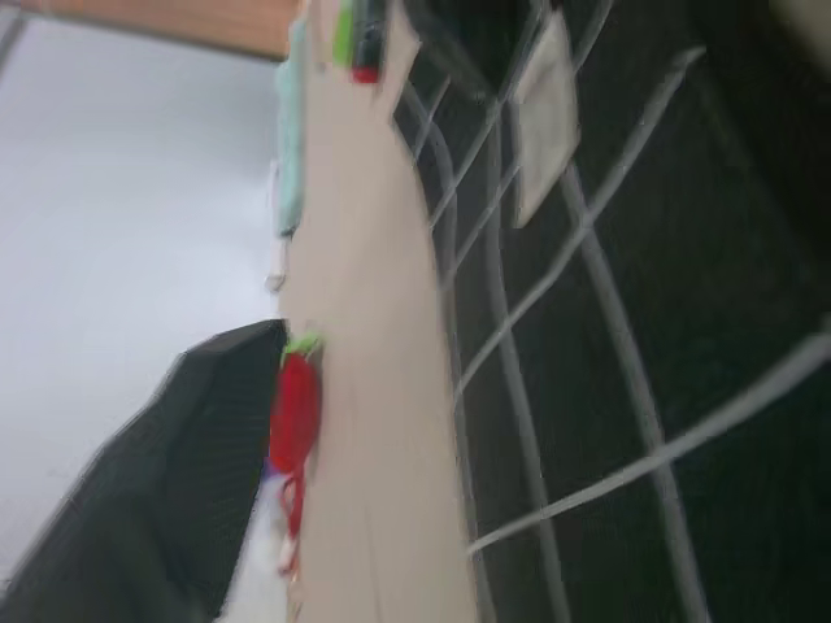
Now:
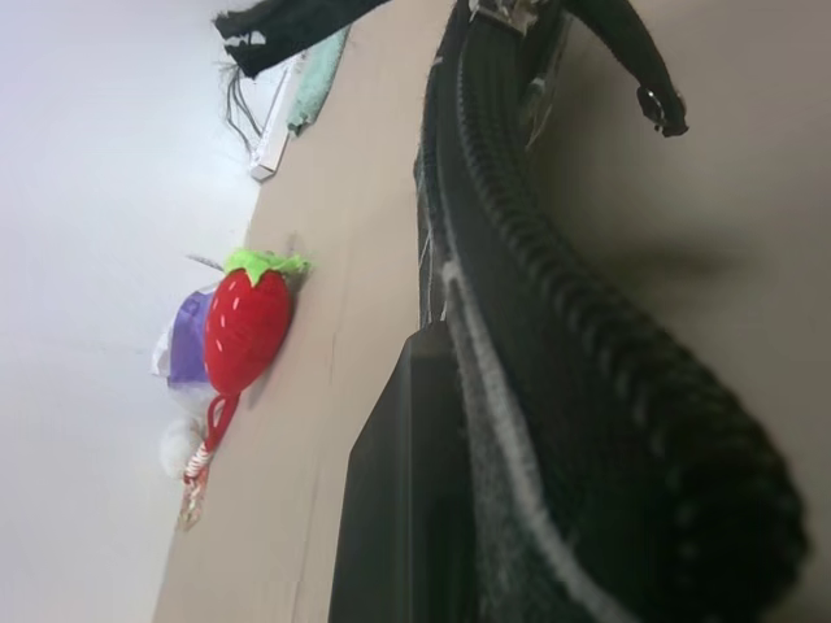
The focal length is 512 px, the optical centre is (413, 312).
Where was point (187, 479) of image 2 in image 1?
[283, 573]
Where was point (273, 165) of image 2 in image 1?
[280, 273]
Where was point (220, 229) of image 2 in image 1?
hidden
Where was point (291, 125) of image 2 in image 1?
[283, 232]
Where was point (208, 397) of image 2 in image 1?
[279, 486]
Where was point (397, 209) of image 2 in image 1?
[364, 260]
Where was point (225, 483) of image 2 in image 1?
[312, 558]
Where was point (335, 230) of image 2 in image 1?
[332, 300]
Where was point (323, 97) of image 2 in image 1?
[301, 200]
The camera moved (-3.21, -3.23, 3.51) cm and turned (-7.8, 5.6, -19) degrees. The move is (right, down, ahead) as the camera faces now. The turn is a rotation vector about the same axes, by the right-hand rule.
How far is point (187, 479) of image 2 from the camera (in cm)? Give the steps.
In image 1: (283, 573)
Lens distortion: small
Corrected for the turn = (283, 573) rotated by (7.8, -5.6, 19) degrees = (171, 437)
Disparity in y = 437 - 479 = -42 px
Pixels from centre = 437 - 312 = 125 px
Depth = (focal length * move down - pixels from centre * move ahead) / disparity = (512 * (-3.23) - 125 * 3.51) / (-42) = (-1653.76 - 438.75) / (-42) = -2092.51 / (-42) = 49.8 cm
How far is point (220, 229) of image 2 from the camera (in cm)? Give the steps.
In image 1: hidden, so can't triangulate
Depth ≈ 68.2 cm
